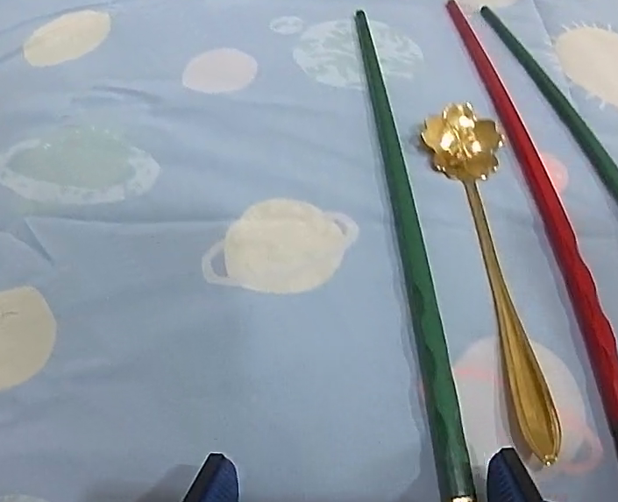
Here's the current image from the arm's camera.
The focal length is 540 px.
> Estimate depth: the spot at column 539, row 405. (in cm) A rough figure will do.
approximately 13 cm
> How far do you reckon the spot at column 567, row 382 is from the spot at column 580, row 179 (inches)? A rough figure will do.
approximately 3 in
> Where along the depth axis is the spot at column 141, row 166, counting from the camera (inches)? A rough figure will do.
approximately 7 in
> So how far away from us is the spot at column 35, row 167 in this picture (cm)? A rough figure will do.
approximately 18 cm
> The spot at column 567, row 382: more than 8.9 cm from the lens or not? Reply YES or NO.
YES
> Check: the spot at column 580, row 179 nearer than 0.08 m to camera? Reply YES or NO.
NO
